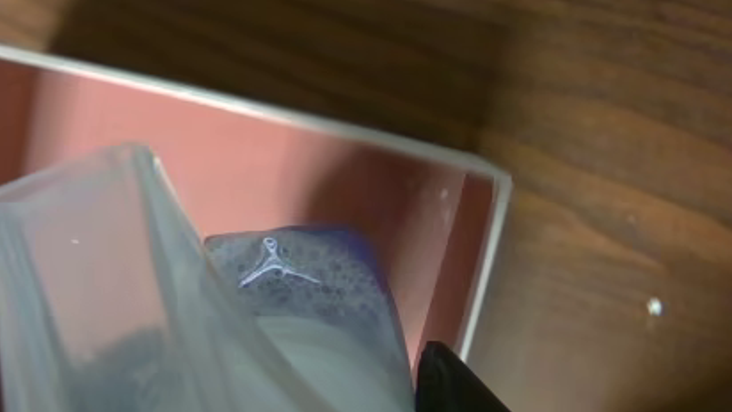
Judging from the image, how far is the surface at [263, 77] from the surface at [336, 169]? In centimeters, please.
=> 4.7
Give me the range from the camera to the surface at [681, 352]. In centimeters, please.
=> 22.6
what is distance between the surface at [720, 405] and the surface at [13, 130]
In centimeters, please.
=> 29.1
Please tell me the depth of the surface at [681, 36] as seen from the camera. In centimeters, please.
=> 21.0
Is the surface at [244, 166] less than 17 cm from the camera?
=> No.
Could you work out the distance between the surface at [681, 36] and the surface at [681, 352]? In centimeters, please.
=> 11.2
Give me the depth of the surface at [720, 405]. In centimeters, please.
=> 22.7
